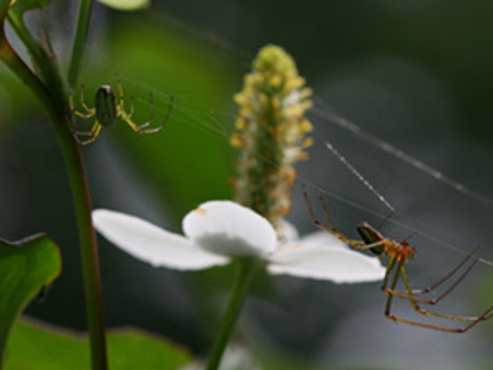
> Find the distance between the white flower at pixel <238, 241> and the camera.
~0.158 meters.
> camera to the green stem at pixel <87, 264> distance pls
~0.147 meters.
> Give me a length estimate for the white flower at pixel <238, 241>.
~0.030 meters.
